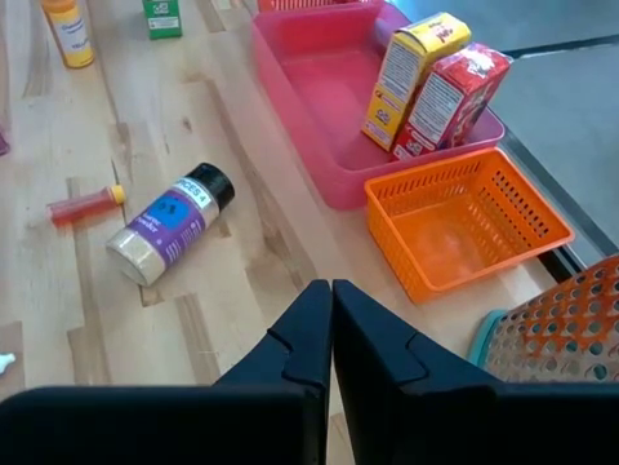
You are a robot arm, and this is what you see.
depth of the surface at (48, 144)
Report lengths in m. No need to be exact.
The surface at (48, 144) sits about 0.41 metres away.
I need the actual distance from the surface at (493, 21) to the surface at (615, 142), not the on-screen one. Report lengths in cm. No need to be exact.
I'd say 101 centimetres.
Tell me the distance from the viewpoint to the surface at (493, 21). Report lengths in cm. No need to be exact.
245 centimetres.
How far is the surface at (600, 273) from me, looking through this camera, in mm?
Roughly 245 millimetres from the viewpoint.
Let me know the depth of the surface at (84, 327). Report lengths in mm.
I'd say 317 millimetres.
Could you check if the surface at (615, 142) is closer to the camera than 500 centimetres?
yes
